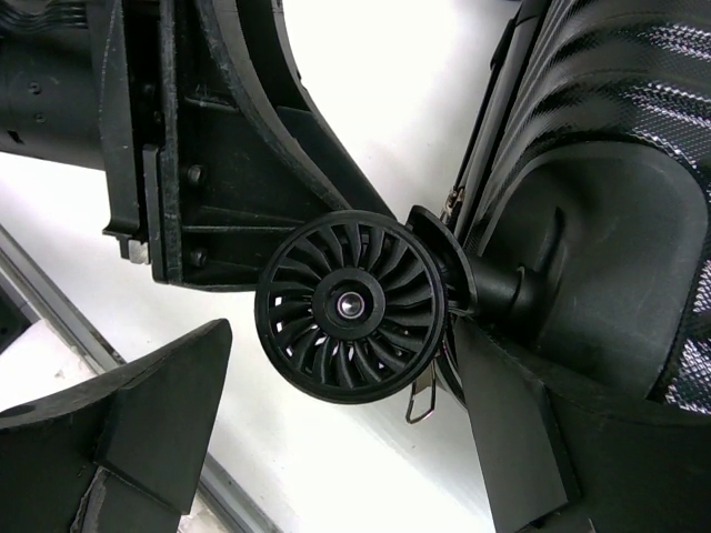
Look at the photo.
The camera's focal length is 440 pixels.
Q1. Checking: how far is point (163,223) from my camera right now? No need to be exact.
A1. approximately 14 cm

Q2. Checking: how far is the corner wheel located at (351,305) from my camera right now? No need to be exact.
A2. approximately 13 cm

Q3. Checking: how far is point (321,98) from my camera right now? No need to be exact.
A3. approximately 38 cm

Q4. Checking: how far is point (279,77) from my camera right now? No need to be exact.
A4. approximately 14 cm

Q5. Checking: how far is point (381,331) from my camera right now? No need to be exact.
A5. approximately 12 cm

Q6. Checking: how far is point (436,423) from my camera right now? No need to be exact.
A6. approximately 31 cm

